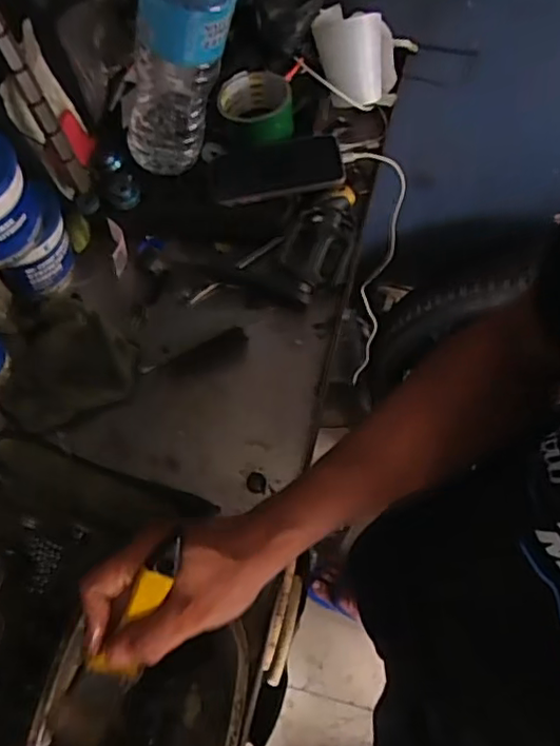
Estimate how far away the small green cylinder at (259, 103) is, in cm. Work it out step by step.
Opposite edges: (216, 106), (293, 106)
True span ≈ 9.0 cm
Span in the image = 293 - 216 = 77 px
Focal length ≈ 630 px
Distance from the camera = focal length × true span / span in the image = 630 × 9.0 / 77 = 73.6 cm
